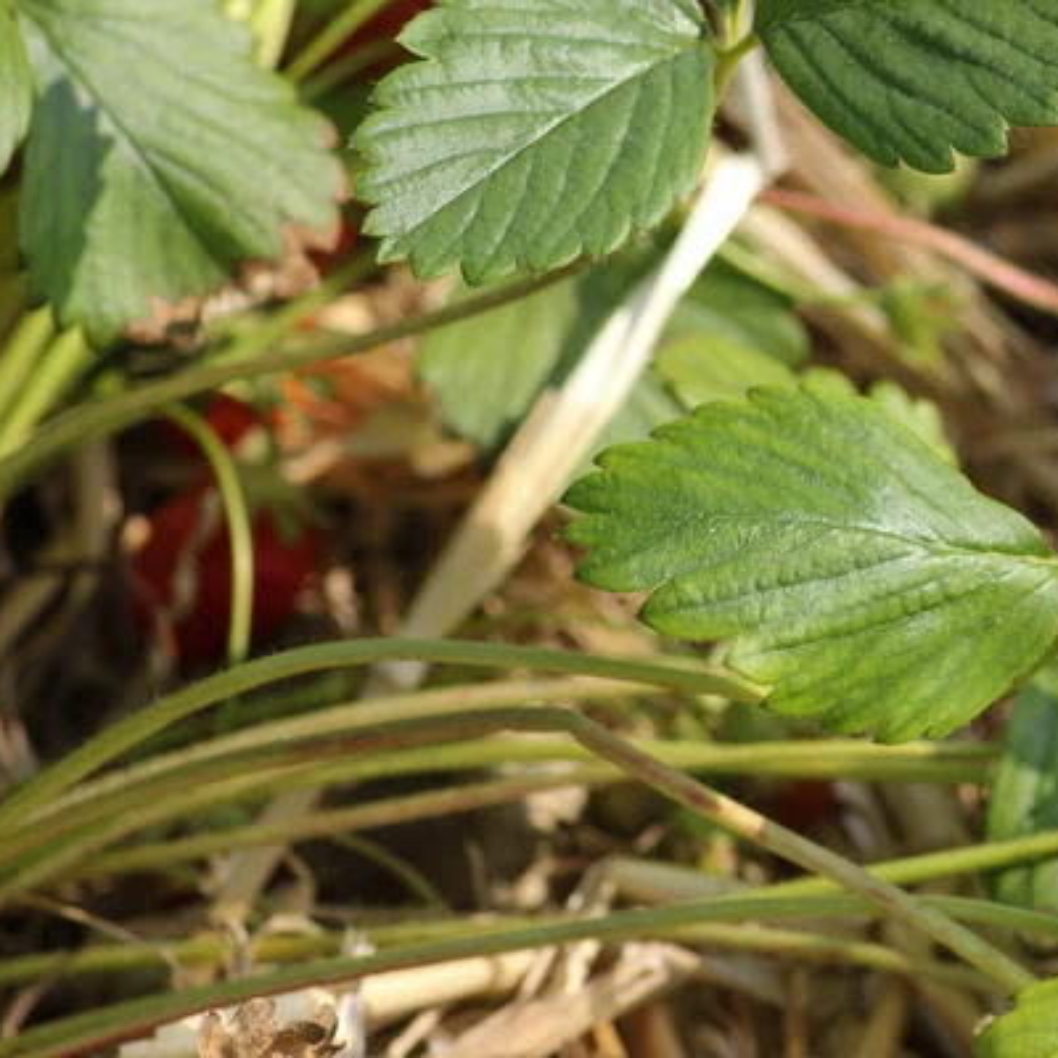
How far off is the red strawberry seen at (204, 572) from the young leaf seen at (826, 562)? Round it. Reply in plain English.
Going straight from the young leaf seen at (826, 562) to the red strawberry seen at (204, 572) covers 14 centimetres.
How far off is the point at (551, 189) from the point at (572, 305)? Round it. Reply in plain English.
Going straight from the point at (572, 305) to the point at (551, 189) covers 12 centimetres.
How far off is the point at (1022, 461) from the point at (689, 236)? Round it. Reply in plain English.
Going straight from the point at (689, 236) to the point at (1022, 461) covers 10 centimetres.
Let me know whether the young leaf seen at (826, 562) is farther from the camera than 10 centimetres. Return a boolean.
true
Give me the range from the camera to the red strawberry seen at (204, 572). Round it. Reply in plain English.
The camera is separated from the red strawberry seen at (204, 572) by 41 centimetres.
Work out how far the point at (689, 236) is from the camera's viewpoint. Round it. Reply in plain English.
The distance between the lens and the point at (689, 236) is 41 centimetres.
